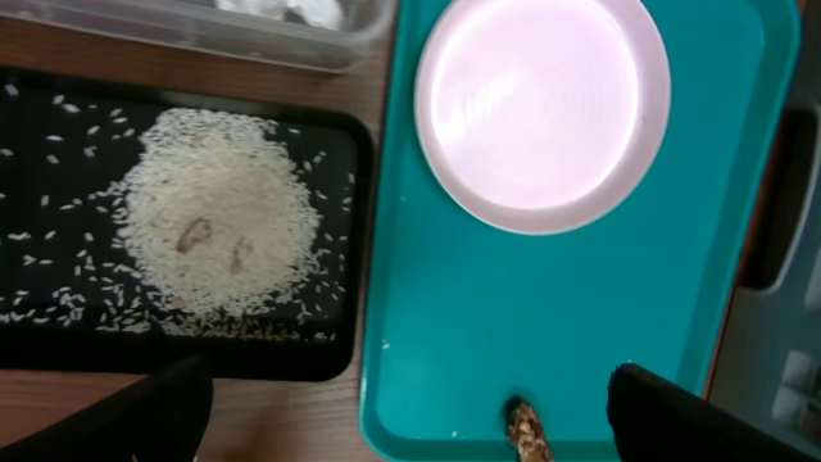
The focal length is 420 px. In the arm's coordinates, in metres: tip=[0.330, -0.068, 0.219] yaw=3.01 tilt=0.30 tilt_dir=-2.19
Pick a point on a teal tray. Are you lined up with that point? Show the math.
Teal tray: pixel (508, 313)
Where the gripper would land: (368, 222)
Gap right in the picture ≈ 0.114 m
Gap up in the picture ≈ -0.078 m
Picture right, in the arm's axes = (cos(yaw), sin(yaw)) = (cos(3.01), sin(3.01)) = (-0.991, 0.131)
Picture up, in the arm's axes = (-sin(yaw), cos(yaw)) = (-0.131, -0.991)
Move = gap right × picture right + gap up × picture up = 0.114 × (-0.991, 0.131) + (-0.078) × (-0.131, -0.991) = (-0.103, 0.092) m
Goal = tip + move = (0.330, -0.068) + (-0.103, 0.092) = (0.227, 0.024) m
Length of the move = √((-0.103)² + 0.092²) = 0.138 m
Lined up (within 0.02 m)? 0.138 ≥ 0.02, so no
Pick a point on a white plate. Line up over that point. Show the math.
White plate: pixel (543, 77)
Where the gripper would land: (368, 222)
Gap right in the picture ≈ 0.128 m
Gap up in the picture ≈ 0.106 m
Picture right, in the arm's axes = (cos(yaw), sin(yaw)) = (cos(3.01), sin(3.01)) = (-0.991, 0.131)
Picture up, in the arm's axes = (-sin(yaw), cos(yaw)) = (-0.131, -0.991)
Move = gap right × picture right + gap up × picture up = 0.128 × (-0.991, 0.131) + 0.106 × (-0.131, -0.991) = (-0.141, -0.088) m
Goal = tip + move = (0.330, -0.068) + (-0.141, -0.088) = (0.189, -0.156) m
Length of the move = √((-0.141)² + (-0.088)²) = 0.166 m
Already lined up (within 0.02 m)? 0.166 ≥ 0.02, so no
